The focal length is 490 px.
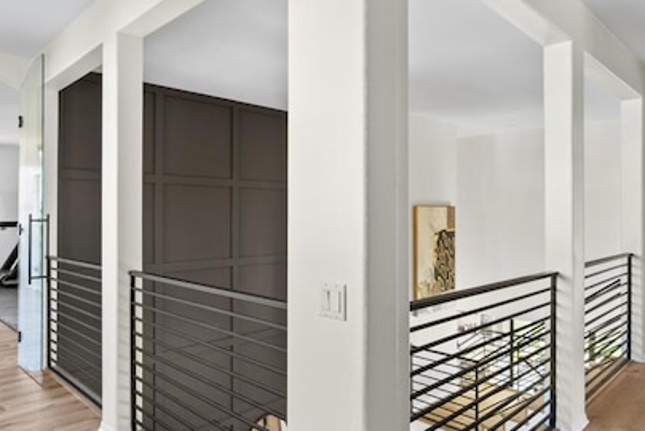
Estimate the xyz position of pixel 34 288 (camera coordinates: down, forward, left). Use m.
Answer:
(0.51, 3.44, 2.04)

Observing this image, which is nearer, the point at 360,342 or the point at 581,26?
the point at 360,342

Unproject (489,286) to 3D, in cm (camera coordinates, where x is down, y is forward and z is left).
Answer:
(33, 233, -78)

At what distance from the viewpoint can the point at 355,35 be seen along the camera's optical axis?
4.62ft

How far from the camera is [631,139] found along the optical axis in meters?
4.11

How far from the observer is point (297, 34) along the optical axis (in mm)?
1578

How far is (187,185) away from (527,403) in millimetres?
3326

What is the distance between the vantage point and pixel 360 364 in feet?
4.59

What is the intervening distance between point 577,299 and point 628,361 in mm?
1826

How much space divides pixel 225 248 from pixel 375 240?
12.2 ft

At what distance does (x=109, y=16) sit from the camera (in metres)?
2.66

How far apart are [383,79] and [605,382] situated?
10.6 ft

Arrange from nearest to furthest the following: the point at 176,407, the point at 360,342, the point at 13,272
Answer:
the point at 360,342 → the point at 176,407 → the point at 13,272

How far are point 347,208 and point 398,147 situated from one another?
0.26 metres

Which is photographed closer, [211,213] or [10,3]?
[10,3]

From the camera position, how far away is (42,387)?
330 centimetres

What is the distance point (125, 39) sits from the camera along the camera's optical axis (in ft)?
8.51

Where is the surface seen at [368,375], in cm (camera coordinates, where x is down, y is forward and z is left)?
(45, 139, -13)

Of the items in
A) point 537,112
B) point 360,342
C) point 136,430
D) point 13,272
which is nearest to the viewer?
point 360,342

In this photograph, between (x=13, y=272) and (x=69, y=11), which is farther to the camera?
(x=13, y=272)

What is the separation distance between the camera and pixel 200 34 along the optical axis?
316 cm

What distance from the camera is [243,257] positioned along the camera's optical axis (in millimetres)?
5138

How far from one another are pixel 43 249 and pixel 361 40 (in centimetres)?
303
